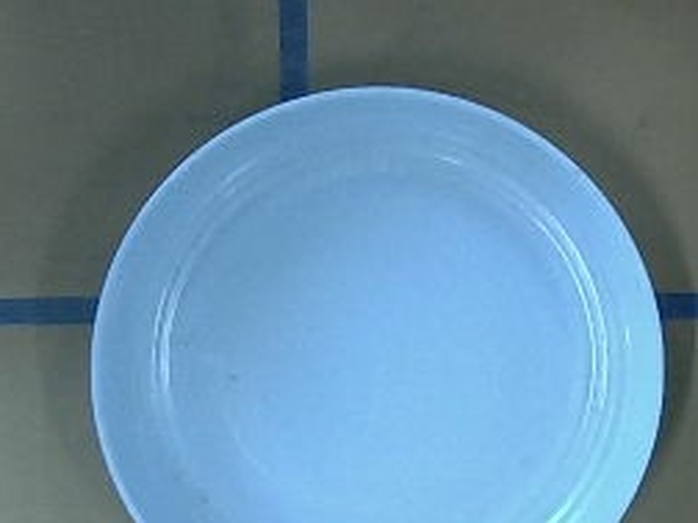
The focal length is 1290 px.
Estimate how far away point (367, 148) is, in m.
0.450
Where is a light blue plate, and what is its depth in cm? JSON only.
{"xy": [380, 374], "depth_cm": 46.9}
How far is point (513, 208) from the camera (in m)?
0.455
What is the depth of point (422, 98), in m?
0.440
